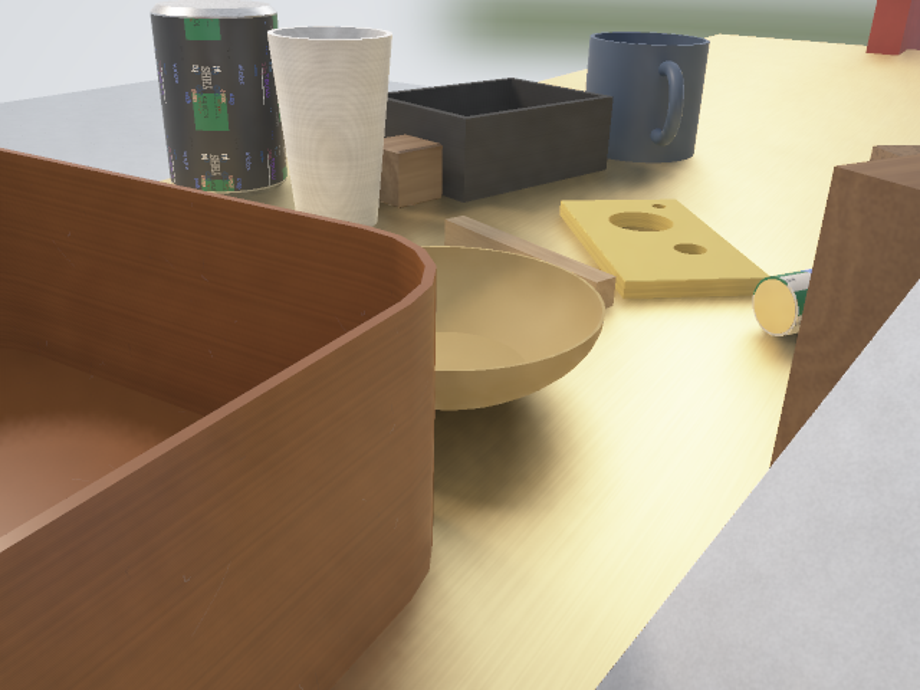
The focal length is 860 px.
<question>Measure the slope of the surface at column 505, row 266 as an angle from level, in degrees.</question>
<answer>About 73 deg.</answer>
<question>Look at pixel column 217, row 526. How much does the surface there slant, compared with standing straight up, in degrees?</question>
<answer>About 0 deg.</answer>
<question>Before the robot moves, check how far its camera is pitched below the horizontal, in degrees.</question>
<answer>About 26 deg.</answer>
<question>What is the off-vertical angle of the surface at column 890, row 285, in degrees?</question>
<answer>About 0 deg.</answer>
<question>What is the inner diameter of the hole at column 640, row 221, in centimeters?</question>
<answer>About 4cm.</answer>
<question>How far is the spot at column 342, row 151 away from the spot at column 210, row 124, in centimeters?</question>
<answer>About 11cm.</answer>
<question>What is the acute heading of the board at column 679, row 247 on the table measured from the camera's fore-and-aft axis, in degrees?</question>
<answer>About 8 deg.</answer>
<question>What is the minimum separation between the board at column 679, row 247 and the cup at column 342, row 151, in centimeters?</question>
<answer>About 11cm.</answer>
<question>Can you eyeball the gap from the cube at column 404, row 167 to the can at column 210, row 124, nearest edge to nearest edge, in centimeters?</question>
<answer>About 6cm.</answer>
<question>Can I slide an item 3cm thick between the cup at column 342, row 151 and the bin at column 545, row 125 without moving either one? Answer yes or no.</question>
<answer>Yes.</answer>
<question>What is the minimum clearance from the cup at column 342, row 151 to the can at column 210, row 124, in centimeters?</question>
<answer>About 4cm.</answer>
